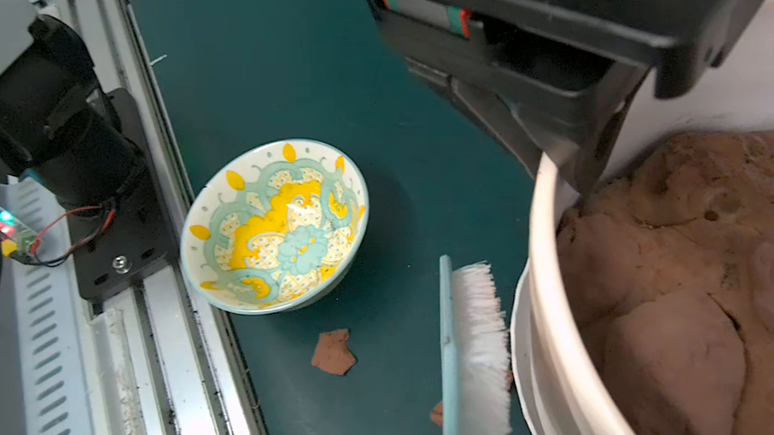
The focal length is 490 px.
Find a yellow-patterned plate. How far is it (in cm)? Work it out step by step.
Location: (280, 214)
Opposite edges: (201, 190), (349, 264)
Size in pixels = sqrt((349 - 201)^2 + (264 - 190)^2) = 165 px
Real size ≈ 11.8 cm
Depth = focal length * real size / size in pixels = 490 * 11.8 / 165 = 35.0 cm
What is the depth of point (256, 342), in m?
0.345
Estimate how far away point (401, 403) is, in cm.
31.2
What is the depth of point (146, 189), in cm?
41.2
